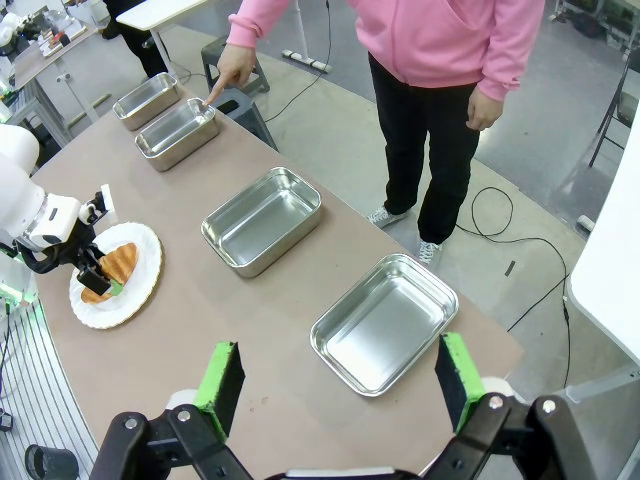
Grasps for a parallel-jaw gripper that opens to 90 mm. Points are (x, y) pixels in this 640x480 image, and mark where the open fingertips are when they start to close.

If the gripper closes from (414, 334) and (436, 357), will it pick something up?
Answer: Yes

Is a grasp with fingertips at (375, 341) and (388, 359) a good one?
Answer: No

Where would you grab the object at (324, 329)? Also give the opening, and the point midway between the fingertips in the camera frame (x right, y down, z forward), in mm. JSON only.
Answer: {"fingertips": [[353, 276], [381, 300]], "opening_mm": 55, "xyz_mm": [66, 58, 514]}

